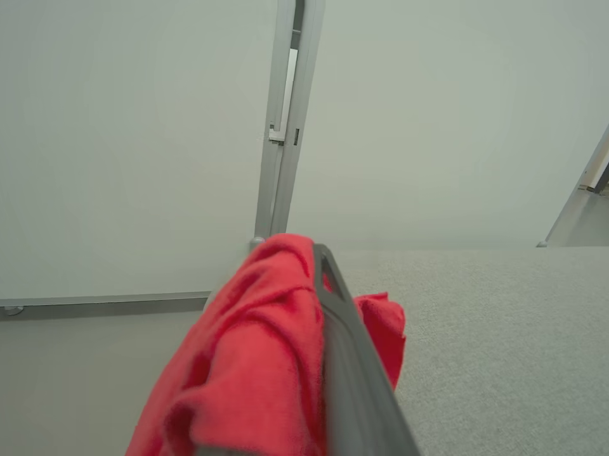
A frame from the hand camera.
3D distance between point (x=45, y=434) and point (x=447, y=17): 42.6 in
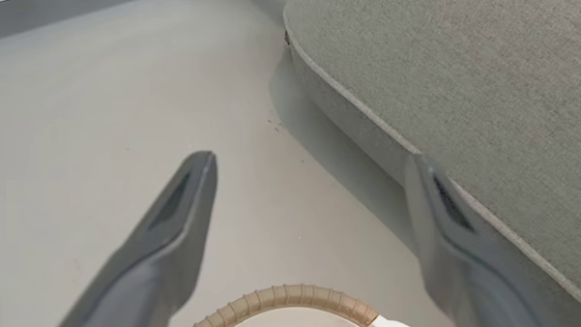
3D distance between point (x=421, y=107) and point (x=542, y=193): 4.2 in
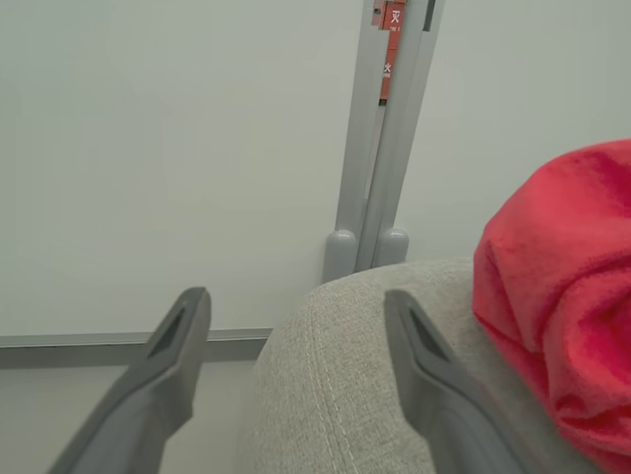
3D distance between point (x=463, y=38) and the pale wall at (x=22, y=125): 18.5 in
